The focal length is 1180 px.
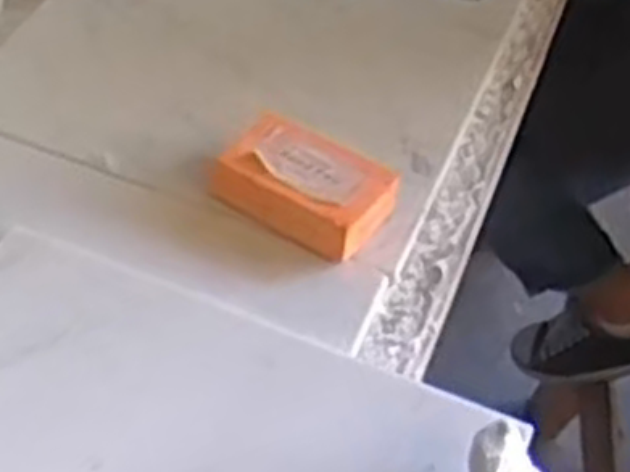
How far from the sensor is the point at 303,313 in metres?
0.654

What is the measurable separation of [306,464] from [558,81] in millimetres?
693

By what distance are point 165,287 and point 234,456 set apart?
0.370ft

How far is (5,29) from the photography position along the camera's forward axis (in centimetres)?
78.9

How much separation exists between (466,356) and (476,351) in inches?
0.62

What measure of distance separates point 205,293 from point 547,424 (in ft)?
3.449

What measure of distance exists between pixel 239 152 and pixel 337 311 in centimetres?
10.9

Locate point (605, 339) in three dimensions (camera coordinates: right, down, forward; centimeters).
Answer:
(31.8, 11.3, 130.8)

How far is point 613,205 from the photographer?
188.2 cm

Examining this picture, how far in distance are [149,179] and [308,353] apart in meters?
0.155

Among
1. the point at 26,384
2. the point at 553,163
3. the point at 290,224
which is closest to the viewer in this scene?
the point at 26,384

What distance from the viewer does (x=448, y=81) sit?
0.786 metres

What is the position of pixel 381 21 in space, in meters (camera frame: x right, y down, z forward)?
(0.046, -0.148, 0.823)

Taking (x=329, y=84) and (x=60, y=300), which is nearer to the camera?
(x=60, y=300)

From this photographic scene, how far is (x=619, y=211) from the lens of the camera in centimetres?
188.1

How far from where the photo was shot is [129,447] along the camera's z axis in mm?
563

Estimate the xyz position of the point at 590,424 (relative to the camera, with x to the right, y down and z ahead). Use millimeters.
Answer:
(322, 221, 1394)

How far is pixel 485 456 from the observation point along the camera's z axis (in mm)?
553

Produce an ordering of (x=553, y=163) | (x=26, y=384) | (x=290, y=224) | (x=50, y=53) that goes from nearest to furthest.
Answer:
(x=26, y=384)
(x=290, y=224)
(x=50, y=53)
(x=553, y=163)

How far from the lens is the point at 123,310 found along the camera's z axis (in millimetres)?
622

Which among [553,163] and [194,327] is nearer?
[194,327]

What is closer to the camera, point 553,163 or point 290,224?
point 290,224

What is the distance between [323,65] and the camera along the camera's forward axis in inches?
31.15
